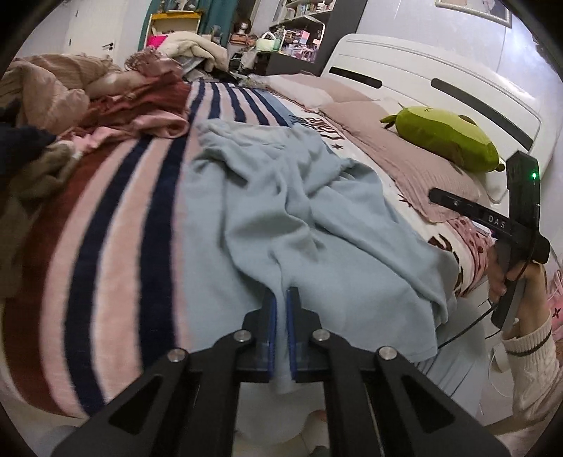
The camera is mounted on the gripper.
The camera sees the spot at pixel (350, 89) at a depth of 91.0 cm.
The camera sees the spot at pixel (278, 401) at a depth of 12.1 cm.
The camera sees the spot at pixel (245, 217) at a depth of 18.8 cm.
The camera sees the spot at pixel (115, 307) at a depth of 12.0 cm.
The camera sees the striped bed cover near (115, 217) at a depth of 17.7 cm.
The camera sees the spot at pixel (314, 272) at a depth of 17.2 cm.
